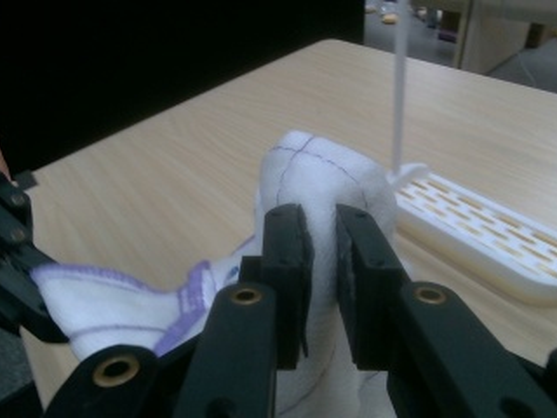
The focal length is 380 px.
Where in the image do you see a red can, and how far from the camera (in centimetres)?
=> I'd need a view that shows the red can, and this one doesn't.
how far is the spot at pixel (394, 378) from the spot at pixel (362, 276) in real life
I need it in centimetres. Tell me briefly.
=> approx 2.0 centimeters
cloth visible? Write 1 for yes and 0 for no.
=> 1
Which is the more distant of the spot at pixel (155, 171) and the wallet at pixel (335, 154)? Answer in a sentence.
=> I can't spot any wallet.
